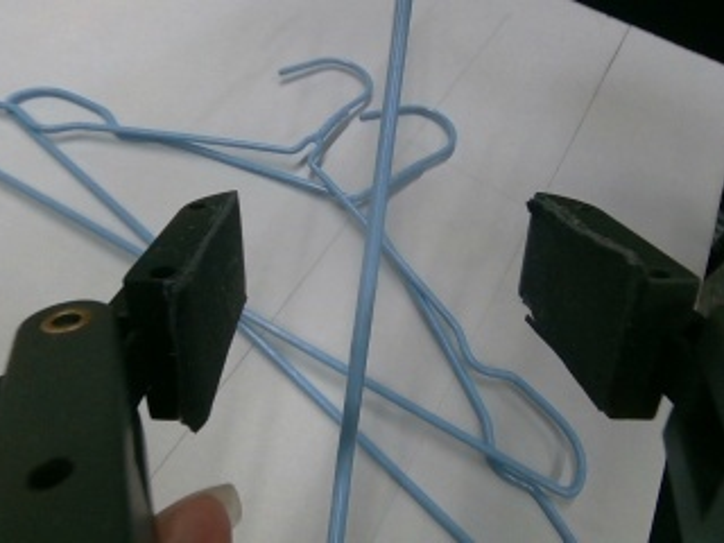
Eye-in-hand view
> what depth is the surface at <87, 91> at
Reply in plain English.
The camera is separated from the surface at <87, 91> by 301 mm.
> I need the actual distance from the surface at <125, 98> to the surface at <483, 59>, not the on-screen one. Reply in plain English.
The surface at <125, 98> and the surface at <483, 59> are 256 mm apart.
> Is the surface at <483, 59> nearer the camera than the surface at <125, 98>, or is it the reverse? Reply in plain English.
Of the surface at <483, 59> and the surface at <125, 98>, the shallower in depth is the surface at <125, 98>.
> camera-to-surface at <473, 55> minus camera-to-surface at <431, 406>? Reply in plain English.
The depth of the surface at <473, 55> exceeds that of the surface at <431, 406> by 138 mm.
